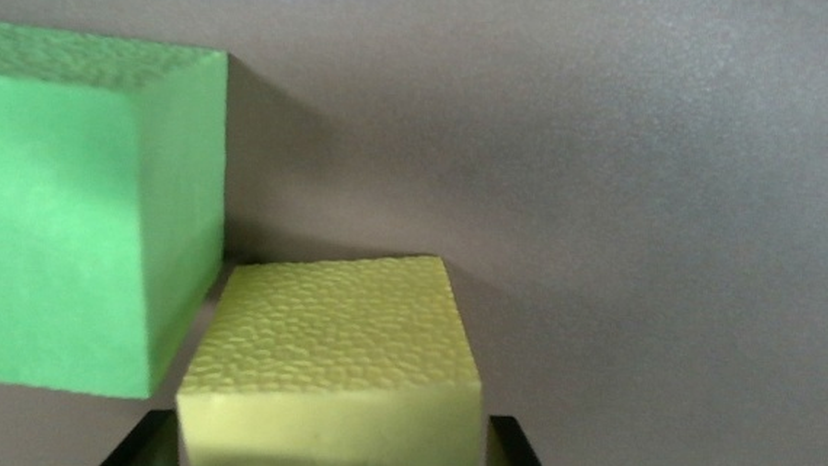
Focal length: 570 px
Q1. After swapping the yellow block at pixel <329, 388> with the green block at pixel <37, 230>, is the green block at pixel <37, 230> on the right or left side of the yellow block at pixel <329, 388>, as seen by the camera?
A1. Right.

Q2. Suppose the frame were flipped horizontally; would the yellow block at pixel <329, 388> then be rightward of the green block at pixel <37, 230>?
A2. No.

